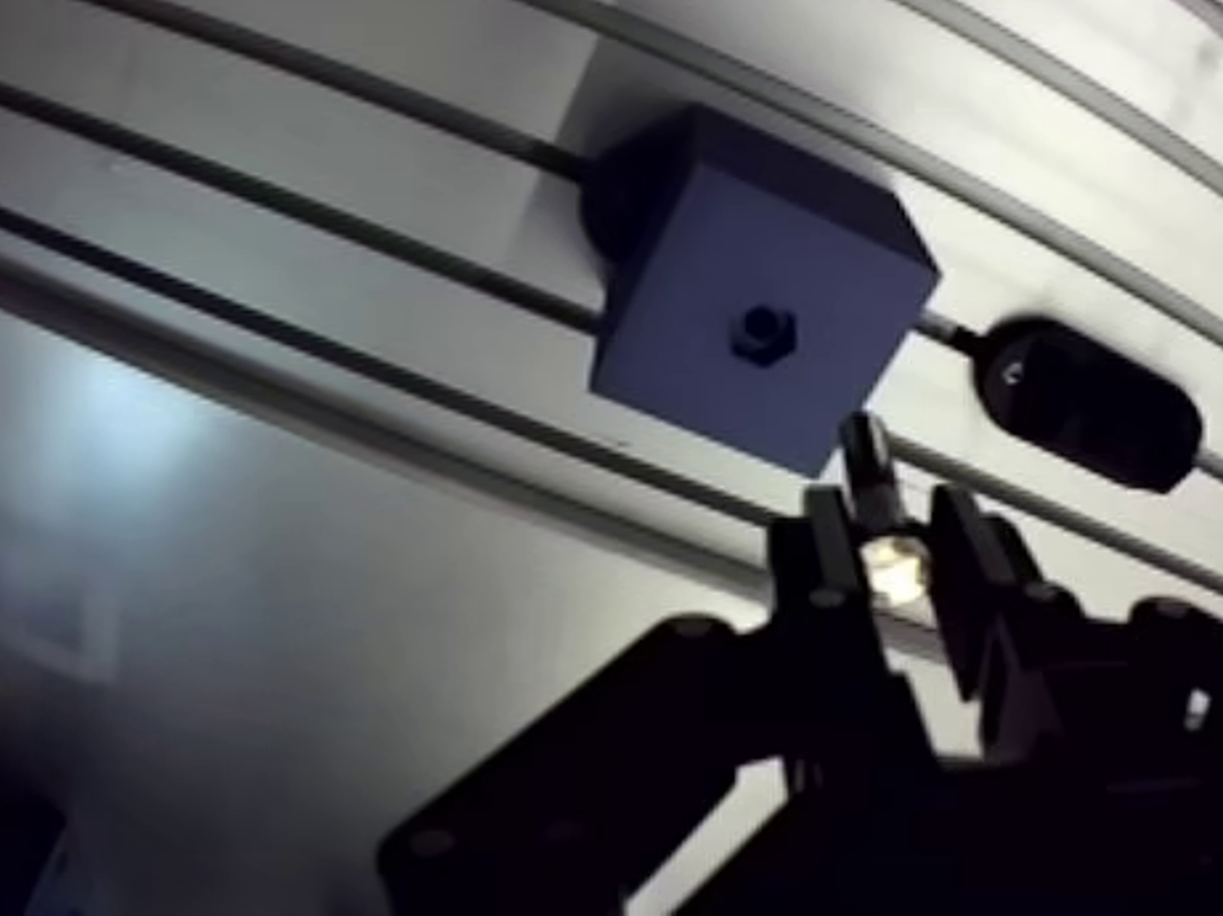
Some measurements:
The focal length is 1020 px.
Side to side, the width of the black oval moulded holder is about 4.5 centimeters.
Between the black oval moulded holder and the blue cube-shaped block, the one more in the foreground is the blue cube-shaped block.
